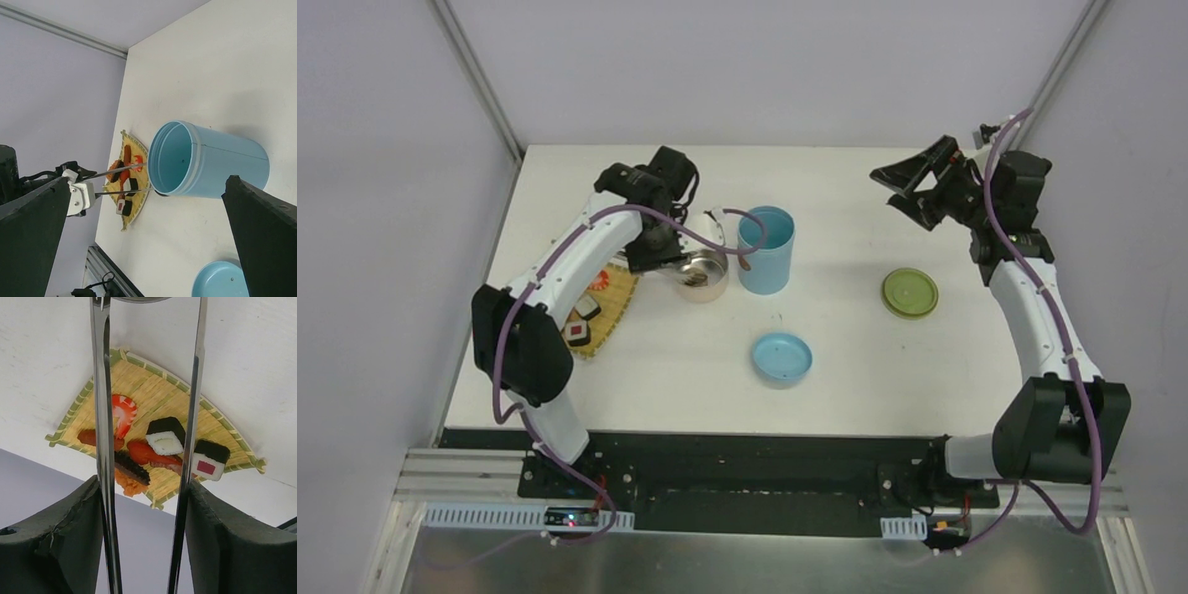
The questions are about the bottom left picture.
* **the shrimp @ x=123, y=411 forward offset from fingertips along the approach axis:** 15.5 cm.
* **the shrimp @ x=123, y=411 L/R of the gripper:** Left.
